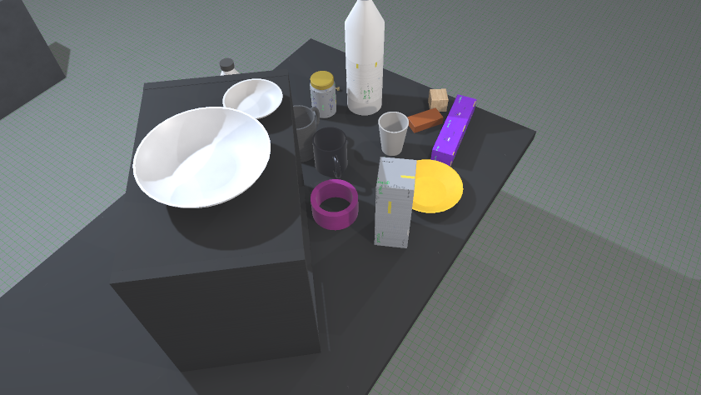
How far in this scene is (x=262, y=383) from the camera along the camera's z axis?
88.9 cm

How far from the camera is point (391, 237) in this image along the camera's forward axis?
3.372ft

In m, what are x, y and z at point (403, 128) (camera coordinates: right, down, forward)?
(0.122, -0.158, 1.186)

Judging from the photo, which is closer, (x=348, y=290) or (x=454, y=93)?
(x=348, y=290)

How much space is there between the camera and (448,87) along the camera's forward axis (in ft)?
7.839

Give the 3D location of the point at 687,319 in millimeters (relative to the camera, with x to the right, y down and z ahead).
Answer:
(1093, 395, 1669)

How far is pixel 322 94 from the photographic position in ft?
4.008

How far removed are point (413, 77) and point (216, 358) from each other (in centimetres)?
184.7

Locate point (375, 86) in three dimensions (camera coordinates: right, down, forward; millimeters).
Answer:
(61, -265, 1231)

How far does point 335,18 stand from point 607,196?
1615mm

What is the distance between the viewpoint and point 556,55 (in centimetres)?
251.7

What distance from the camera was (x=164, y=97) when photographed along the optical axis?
86.7cm

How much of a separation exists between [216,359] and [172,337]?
0.377 feet

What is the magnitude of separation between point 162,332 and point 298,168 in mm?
443

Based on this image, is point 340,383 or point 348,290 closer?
point 340,383

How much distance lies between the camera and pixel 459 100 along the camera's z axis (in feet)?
4.146

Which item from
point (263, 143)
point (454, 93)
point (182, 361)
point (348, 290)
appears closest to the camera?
point (263, 143)

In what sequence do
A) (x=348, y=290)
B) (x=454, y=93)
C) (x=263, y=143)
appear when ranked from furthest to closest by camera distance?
(x=454, y=93), (x=348, y=290), (x=263, y=143)

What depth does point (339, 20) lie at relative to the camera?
2732 millimetres

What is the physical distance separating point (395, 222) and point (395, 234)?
0.039 m

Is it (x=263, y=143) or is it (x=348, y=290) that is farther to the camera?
(x=348, y=290)

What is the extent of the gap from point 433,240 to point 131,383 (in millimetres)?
619

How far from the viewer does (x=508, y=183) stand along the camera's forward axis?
2030mm
